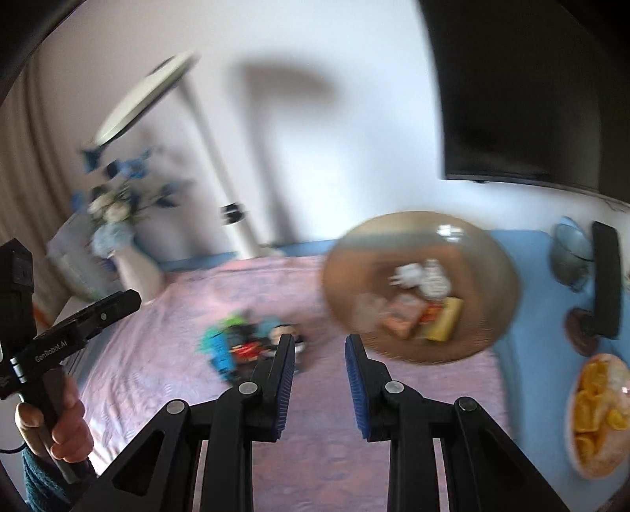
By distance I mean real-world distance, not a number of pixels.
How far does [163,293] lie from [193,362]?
0.773 ft

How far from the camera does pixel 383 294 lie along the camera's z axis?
35.5 centimetres

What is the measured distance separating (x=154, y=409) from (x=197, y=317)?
0.192 m

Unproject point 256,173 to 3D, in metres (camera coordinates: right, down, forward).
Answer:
(-0.117, -0.200, 0.428)

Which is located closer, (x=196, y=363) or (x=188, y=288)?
(x=196, y=363)

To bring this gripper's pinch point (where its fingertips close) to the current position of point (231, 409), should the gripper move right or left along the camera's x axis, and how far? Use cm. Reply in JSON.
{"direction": "left", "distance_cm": 2.9}

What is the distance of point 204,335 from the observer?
14.72 inches

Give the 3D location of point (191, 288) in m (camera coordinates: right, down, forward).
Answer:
(-0.269, 0.024, 0.473)

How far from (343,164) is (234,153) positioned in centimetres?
20.6

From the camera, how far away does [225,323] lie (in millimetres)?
376

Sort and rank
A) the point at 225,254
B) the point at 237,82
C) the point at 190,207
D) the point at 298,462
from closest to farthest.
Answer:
1. the point at 298,462
2. the point at 237,82
3. the point at 190,207
4. the point at 225,254

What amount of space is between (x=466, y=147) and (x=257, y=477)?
484 millimetres

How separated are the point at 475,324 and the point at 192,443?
32.5 cm

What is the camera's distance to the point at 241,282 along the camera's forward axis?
0.427 m

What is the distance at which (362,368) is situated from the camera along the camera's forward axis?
8.9 centimetres

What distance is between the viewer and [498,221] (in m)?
0.404

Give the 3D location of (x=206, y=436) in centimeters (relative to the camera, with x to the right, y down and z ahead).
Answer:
(-3.8, 5.5, 6.5)

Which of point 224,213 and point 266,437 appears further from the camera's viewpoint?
point 224,213

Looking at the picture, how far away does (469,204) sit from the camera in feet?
1.302

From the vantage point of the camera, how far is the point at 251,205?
480mm

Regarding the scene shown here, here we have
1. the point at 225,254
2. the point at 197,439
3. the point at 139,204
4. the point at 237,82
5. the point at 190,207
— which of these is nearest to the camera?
the point at 197,439

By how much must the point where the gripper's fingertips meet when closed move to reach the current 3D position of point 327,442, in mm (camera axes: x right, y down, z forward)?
(10, 144, 94)

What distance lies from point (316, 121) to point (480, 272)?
0.355 m

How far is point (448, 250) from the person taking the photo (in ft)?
1.196

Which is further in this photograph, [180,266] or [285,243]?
[180,266]

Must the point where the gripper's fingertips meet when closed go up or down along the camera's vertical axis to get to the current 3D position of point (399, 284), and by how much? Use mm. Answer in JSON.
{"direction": "up", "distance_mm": 26}

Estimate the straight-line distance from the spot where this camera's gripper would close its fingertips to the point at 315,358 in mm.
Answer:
190
